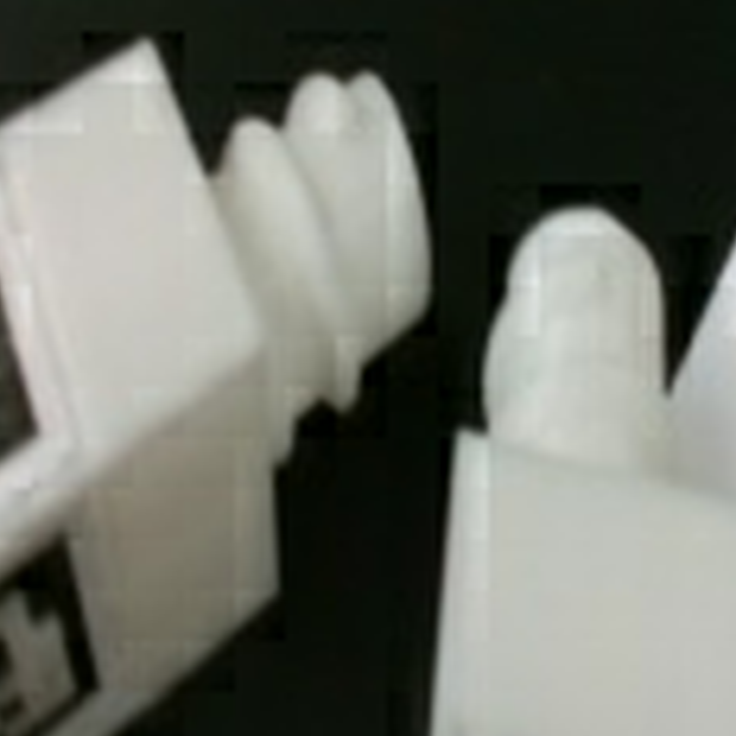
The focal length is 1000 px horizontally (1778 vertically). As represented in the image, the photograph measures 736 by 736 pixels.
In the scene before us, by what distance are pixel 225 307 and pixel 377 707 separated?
0.116 feet

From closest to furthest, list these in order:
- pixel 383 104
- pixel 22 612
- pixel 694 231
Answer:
pixel 22 612
pixel 383 104
pixel 694 231

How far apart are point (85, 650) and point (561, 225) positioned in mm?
62

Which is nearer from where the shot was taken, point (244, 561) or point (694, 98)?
point (244, 561)

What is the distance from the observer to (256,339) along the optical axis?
107 millimetres

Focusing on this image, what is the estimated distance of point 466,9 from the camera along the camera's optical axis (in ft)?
0.55

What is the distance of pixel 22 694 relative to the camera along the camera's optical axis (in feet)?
0.36

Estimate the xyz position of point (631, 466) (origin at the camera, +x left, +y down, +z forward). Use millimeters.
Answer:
(-29, 6, 107)

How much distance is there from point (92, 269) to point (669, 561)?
6.3 centimetres

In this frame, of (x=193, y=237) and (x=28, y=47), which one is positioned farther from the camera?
(x=28, y=47)

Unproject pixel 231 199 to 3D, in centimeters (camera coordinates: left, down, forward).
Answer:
(1.6, -1.1, 12.2)

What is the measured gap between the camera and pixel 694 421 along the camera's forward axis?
13.9 centimetres

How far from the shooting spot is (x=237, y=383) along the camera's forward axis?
10.7 centimetres

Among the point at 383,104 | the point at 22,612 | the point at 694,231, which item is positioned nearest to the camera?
the point at 22,612

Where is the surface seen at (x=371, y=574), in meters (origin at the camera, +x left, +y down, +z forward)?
(0.000, 0.015, 0.130)

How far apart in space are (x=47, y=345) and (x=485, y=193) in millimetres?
71

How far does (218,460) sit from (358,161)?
0.092ft

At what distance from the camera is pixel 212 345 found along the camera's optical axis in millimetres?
106

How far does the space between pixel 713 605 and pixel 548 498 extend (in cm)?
1.7

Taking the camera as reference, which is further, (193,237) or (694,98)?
(694,98)

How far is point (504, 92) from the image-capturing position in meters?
0.16

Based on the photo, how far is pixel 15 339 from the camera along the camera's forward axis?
107 mm

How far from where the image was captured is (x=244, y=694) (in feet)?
0.41
